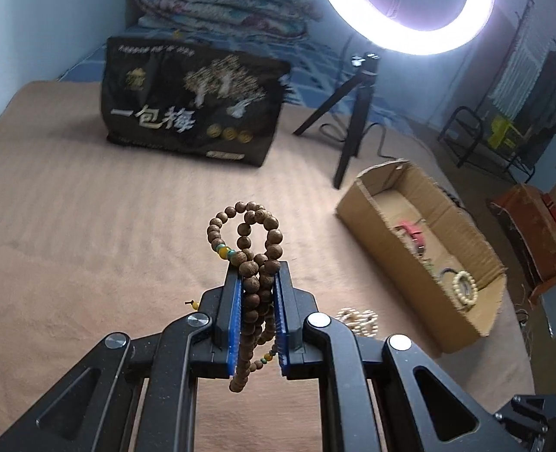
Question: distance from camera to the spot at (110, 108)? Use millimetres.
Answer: ~264 millimetres.

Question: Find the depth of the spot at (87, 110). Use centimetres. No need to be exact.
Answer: ~32 centimetres.

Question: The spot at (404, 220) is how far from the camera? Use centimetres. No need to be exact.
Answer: ~38 centimetres.

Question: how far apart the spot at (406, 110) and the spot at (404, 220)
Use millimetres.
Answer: ~1865 millimetres.

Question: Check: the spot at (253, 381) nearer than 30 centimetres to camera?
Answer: Yep.

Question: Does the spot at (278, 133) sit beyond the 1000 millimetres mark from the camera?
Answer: Nope.

